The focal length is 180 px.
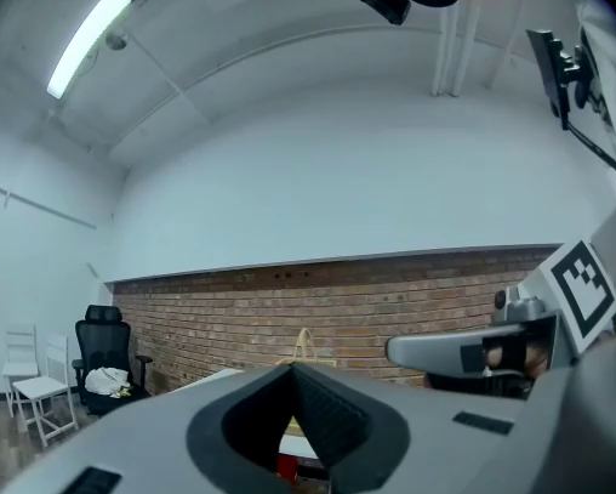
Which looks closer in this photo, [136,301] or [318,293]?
[318,293]

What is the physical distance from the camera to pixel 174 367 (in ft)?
3.503

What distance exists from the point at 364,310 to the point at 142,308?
1998 millimetres

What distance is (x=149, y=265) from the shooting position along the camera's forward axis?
1266 mm

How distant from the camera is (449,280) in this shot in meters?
0.933

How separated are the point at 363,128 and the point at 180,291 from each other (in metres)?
1.903

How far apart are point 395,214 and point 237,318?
3.848ft

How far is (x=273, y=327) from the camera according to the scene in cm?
104.5

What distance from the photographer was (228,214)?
121.2 cm

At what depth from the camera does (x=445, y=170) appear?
1007 mm

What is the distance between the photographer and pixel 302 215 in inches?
42.84

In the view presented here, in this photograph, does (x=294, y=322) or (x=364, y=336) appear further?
(x=294, y=322)

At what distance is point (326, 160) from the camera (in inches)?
46.61

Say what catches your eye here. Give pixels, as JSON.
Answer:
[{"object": "strip light", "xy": [87, 39]}]

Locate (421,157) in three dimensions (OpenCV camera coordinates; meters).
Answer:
(0.728, -0.590, 1.065)

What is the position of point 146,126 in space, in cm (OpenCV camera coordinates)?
(-178.3, -147.1, 148.8)

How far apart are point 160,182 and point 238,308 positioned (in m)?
1.645

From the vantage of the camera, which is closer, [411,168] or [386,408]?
[386,408]
